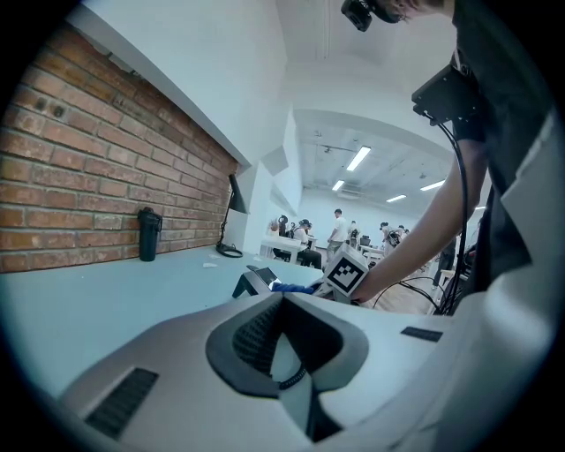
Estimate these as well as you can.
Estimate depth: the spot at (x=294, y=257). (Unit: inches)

65.3 in

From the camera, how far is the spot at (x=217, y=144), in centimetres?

74.8 cm

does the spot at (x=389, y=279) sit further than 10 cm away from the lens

yes

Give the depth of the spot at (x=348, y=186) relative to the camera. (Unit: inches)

206.4 in

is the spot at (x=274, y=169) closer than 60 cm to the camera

no

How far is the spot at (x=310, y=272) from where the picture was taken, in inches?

30.8 in

